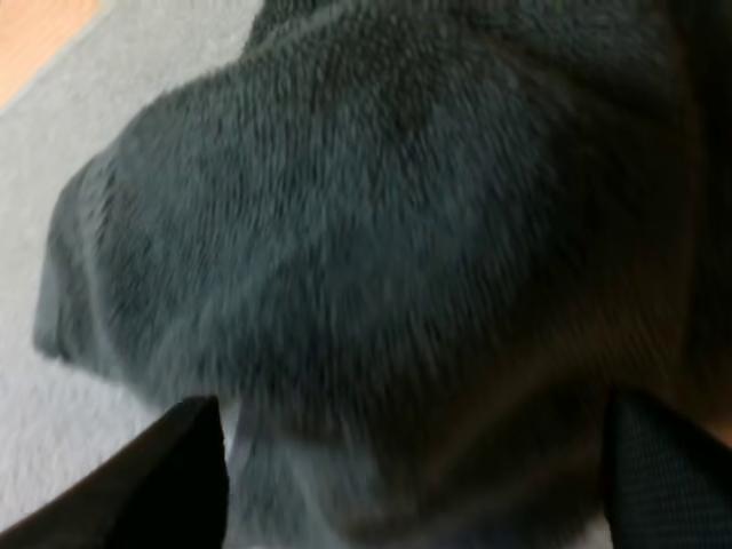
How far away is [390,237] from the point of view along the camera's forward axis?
0.129 metres

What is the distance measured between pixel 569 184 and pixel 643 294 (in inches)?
1.01

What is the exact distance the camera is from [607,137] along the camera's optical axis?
5.00 inches

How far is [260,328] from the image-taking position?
13.7 cm

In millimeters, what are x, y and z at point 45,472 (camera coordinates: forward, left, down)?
(236, 111, 63)

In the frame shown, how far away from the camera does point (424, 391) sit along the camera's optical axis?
0.120 m

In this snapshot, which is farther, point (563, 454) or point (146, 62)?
point (146, 62)

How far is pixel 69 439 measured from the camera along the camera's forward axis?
0.233 m

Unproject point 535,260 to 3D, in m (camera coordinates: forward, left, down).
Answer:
(0.120, -0.028, -0.004)

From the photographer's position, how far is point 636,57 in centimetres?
13.6

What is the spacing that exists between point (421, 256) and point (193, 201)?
0.193 feet

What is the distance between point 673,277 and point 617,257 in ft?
0.046

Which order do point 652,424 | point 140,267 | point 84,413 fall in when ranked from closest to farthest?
point 652,424 < point 140,267 < point 84,413

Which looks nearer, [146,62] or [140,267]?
[140,267]

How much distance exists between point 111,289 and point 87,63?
13.3 centimetres

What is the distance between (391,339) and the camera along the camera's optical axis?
12.4 centimetres

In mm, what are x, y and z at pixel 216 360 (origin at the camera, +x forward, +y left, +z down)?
(142, 32, 15)

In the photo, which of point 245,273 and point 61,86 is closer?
point 245,273

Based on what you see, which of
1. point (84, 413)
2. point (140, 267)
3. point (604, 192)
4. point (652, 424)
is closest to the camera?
point (652, 424)

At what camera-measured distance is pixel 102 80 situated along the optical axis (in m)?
0.257

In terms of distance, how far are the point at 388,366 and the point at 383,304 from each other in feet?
0.038

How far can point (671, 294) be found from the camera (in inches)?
5.16
